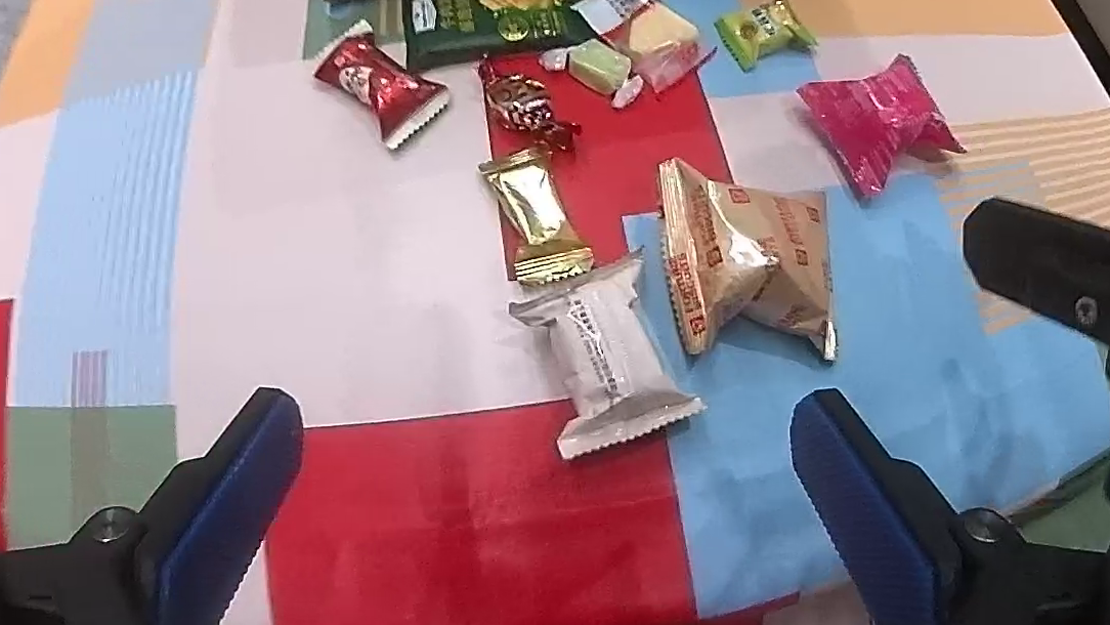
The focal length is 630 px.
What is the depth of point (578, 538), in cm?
19.5
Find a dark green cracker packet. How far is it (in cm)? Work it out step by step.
Position in the image: (482, 14)
Endpoints: (405, 29), (577, 0)
Span in pixels = √((577 − 405)² + (29 − 0)²) = 174 px
True span ≈ 8.1 cm
Distance from the camera = focal length × true span ÷ span in pixels = 630 × 8.1 ÷ 174 = 29.3 cm
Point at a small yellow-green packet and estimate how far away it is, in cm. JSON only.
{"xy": [767, 29], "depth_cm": 26.9}
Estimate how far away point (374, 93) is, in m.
0.249
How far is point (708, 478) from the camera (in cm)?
20.2
